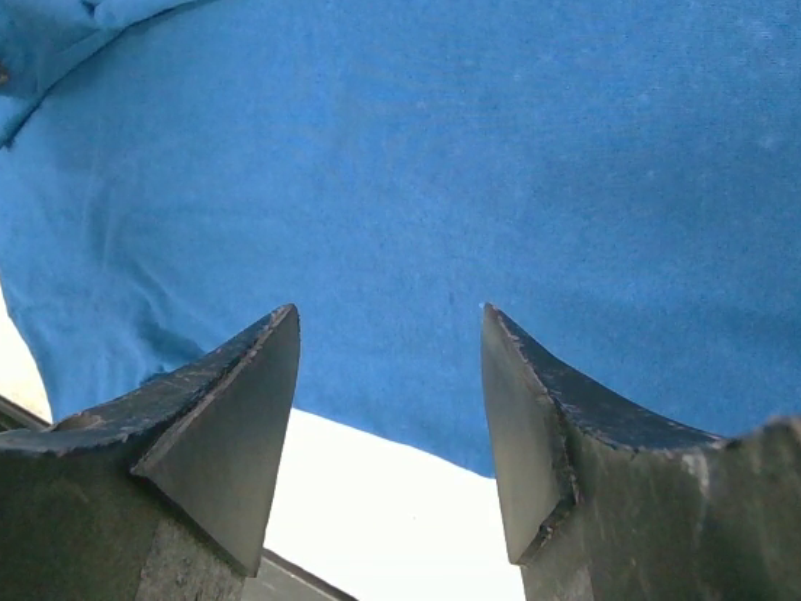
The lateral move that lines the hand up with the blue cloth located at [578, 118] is 65 millimetres right.
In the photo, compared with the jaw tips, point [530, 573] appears lower.
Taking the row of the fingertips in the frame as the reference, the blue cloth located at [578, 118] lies above it.
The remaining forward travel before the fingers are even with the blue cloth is 85 millimetres.
